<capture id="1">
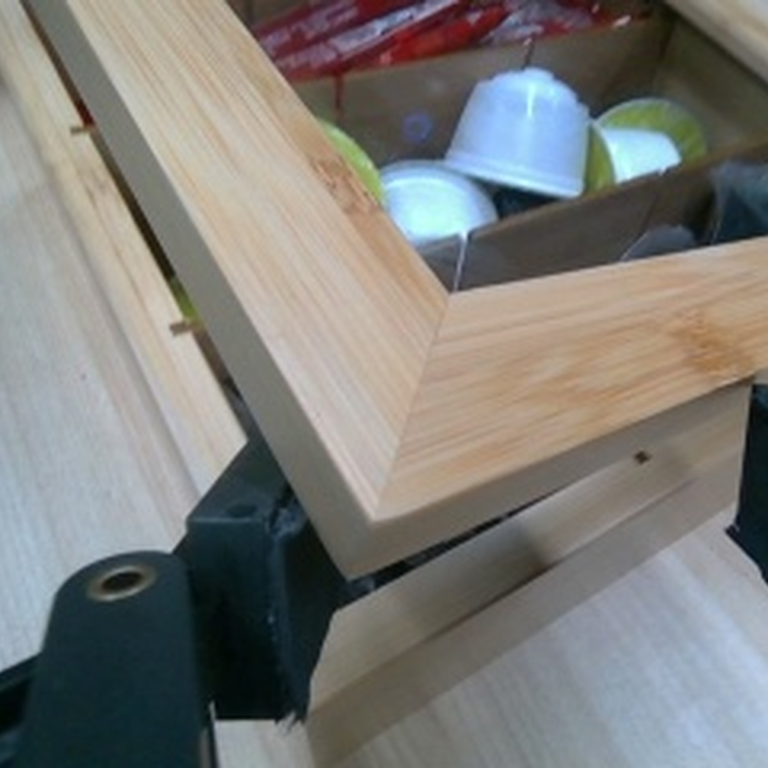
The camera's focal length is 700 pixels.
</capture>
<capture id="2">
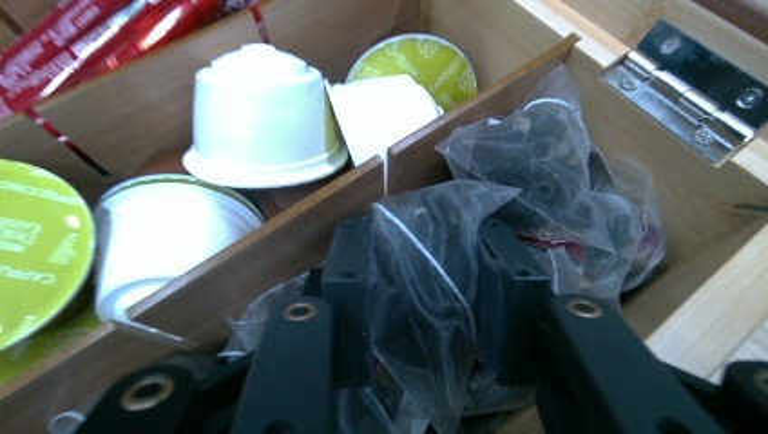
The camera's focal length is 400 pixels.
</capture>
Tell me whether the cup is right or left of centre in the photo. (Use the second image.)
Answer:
left
